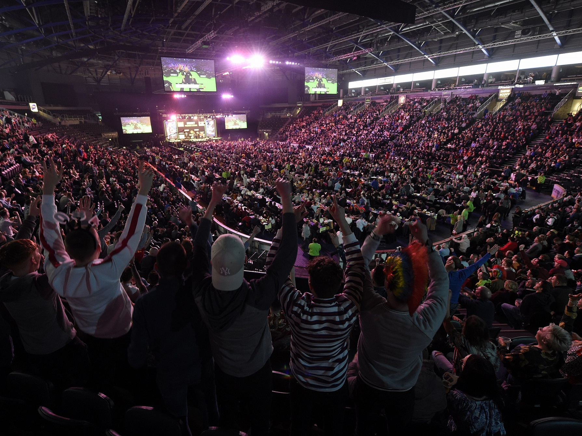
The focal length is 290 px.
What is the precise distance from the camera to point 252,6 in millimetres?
19063

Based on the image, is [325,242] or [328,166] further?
[328,166]

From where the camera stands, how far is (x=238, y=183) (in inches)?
597

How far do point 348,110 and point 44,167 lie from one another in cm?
3506

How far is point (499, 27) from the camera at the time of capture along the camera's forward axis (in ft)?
74.6

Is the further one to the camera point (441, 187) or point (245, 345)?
point (441, 187)

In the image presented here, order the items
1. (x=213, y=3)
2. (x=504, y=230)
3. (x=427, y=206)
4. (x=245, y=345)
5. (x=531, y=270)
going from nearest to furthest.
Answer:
(x=245, y=345), (x=531, y=270), (x=504, y=230), (x=427, y=206), (x=213, y=3)

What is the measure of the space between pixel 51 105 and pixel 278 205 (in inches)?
1093

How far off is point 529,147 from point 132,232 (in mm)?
21375

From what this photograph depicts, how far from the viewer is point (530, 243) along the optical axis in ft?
23.5

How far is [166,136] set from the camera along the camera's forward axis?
109 ft

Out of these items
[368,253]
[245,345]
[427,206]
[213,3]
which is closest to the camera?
[245,345]

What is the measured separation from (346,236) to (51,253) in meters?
1.74

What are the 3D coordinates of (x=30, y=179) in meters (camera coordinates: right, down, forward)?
(-7.40, -1.09, 8.11)

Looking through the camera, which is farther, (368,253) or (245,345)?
(368,253)

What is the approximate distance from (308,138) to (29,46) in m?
24.8

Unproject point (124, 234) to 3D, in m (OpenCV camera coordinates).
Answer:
(-0.97, 0.09, 1.69)

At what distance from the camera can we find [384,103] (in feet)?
102

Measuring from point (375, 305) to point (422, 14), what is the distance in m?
23.6

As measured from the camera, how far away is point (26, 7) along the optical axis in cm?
1244

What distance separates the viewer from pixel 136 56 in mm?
28899

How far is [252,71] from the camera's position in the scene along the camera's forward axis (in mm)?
37599

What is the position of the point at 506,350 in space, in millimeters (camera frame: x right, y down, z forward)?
(1875, 1159, 2567)
